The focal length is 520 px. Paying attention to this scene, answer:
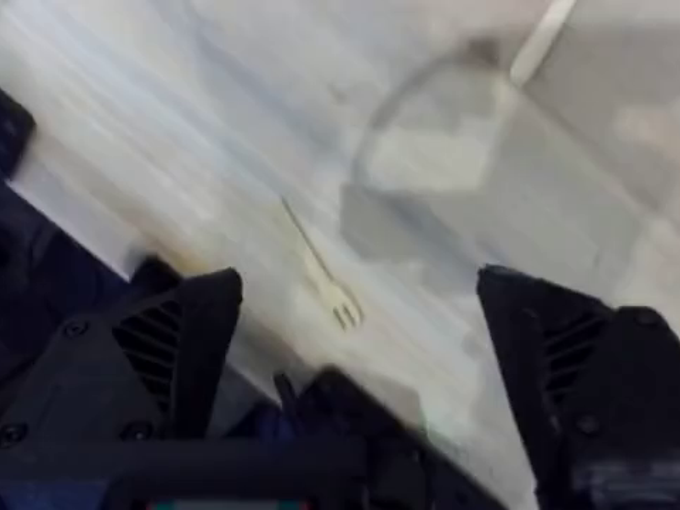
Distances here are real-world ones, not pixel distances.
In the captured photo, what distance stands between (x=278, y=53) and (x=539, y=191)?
195 millimetres

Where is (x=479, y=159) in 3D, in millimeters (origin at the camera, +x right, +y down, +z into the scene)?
(91, -63, 336)

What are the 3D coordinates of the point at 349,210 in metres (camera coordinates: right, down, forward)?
(0.007, -0.032, 0.372)

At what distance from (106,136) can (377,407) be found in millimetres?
300

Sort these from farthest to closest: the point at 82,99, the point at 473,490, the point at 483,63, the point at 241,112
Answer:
the point at 473,490
the point at 82,99
the point at 241,112
the point at 483,63

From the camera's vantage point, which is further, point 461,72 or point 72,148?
point 72,148

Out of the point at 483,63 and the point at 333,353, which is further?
the point at 333,353

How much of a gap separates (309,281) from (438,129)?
150 millimetres

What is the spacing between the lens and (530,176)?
13.03 inches

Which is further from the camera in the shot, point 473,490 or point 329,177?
point 473,490

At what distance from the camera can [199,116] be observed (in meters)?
0.376

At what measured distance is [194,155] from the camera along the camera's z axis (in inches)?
15.27

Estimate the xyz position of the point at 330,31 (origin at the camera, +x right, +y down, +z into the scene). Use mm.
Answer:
(-6, -143, 330)

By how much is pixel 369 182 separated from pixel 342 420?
0.196m

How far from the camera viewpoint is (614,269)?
13.34 inches

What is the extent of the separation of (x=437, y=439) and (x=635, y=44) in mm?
317

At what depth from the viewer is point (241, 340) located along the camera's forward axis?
1.442 feet

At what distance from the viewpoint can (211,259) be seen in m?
0.418

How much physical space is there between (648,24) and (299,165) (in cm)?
22.9

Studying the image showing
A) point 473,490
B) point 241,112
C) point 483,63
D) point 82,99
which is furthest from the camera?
point 473,490

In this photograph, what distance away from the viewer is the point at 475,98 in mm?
322

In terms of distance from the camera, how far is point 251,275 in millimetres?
413

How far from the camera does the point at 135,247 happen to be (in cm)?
43.3
